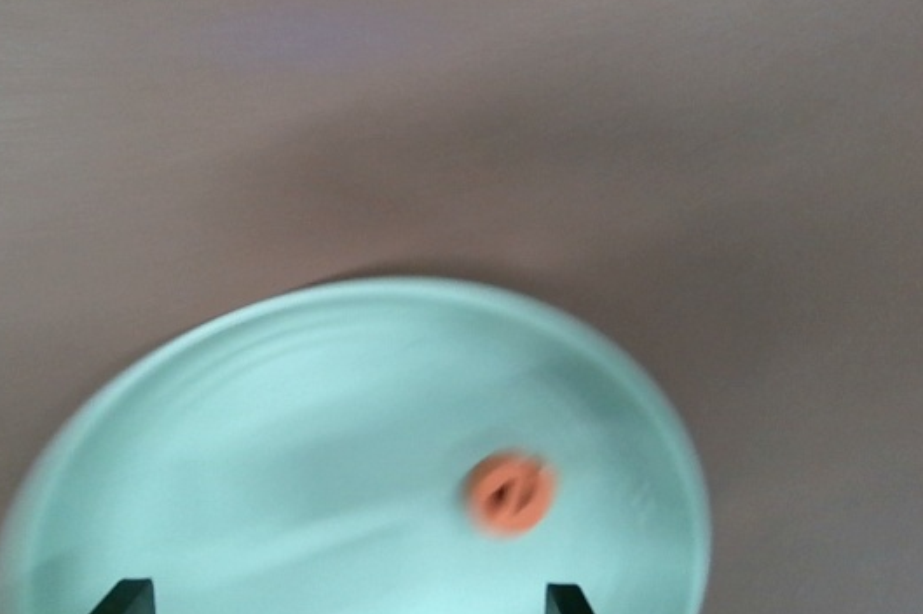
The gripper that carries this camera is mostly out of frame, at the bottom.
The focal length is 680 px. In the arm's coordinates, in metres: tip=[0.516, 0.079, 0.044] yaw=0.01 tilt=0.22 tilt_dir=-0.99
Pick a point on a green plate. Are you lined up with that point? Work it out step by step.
Green plate: pixel (274, 464)
Going straight down, the gripper lands at: (346, 509)
Offset right in the image ≈ -0.020 m
Offset up in the image ≈ 0.016 m
Image right, in the arm's axes = (cos(yaw), sin(yaw)) = (cos(0.01), sin(0.01)) = (1.000, 0.010)
Image up, in the arm's axes = (-sin(yaw), cos(yaw)) = (-0.010, 1.000)
Move = offset right · image right + offset up · image up = -0.020 · (1.000, 0.010) + 0.016 · (-0.010, 1.000) = (-0.020, 0.016) m
Goal = tip + move = (0.516, 0.079) + (-0.020, 0.016) = (0.496, 0.095) m
Distance to move = √((-0.020)² + 0.016²) = 0.026 m
Lined up (within 0.02 m)? 0.026 ≥ 0.02, so no
